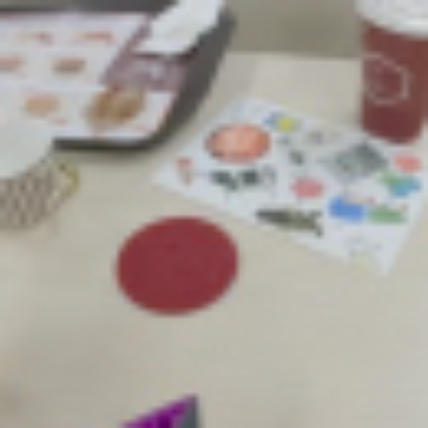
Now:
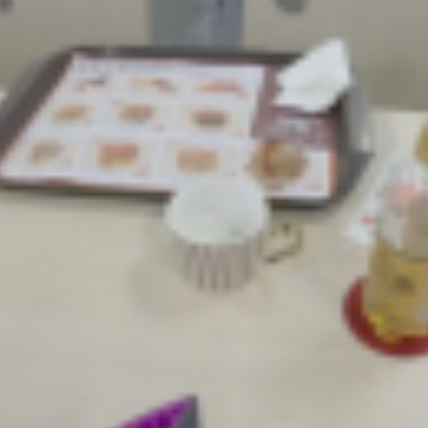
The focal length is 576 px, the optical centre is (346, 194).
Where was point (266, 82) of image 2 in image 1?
[140, 29]
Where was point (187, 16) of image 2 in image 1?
out of view
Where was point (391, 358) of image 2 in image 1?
[149, 311]
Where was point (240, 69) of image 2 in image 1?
[122, 18]
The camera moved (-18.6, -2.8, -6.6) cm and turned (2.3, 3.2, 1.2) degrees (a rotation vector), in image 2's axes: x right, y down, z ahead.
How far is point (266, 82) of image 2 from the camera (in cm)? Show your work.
In image 1: (140, 29)
Lens distortion: too large to triangulate
Estimated depth: about 70.0 cm
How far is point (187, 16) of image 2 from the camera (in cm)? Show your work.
In image 1: out of view, so can't triangulate
Estimated depth: about 263.4 cm
